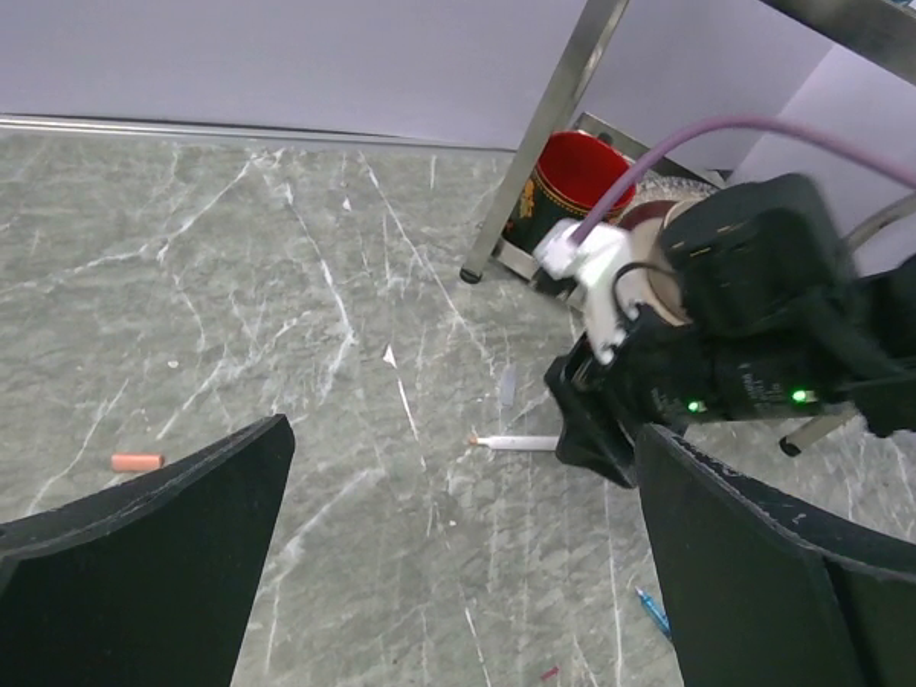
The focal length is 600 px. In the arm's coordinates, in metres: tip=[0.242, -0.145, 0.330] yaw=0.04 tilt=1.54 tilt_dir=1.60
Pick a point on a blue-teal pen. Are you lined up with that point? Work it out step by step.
Blue-teal pen: at (649, 605)
Going straight down, the gripper lands at: (319, 668)
Error right in the picture ≈ 0.253 m
Error up in the picture ≈ 0.064 m
Picture right, in the arm's axes = (cos(yaw), sin(yaw)) = (cos(0.04), sin(0.04)) = (0.999, 0.040)
Picture up, in the arm's axes = (-sin(yaw), cos(yaw)) = (-0.040, 0.999)
Move = error right × picture right + error up × picture up = 0.253 × (0.999, 0.040) + 0.064 × (-0.040, 0.999) = (0.250, 0.074) m
Target = tip + move = (0.242, -0.145) + (0.250, 0.074) = (0.492, -0.071) m
Distance to move = √(0.250² + 0.074²) = 0.261 m
Lined up (within 0.02 m)? 0.261 ≥ 0.02, so no
